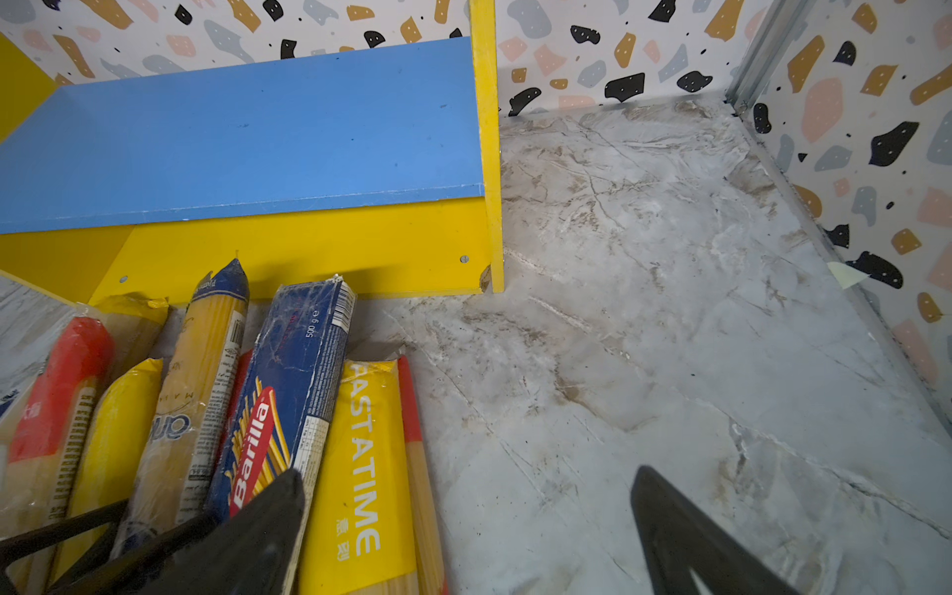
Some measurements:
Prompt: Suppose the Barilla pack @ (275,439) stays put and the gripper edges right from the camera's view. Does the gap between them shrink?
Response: no

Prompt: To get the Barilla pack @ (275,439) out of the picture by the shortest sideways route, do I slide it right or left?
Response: left

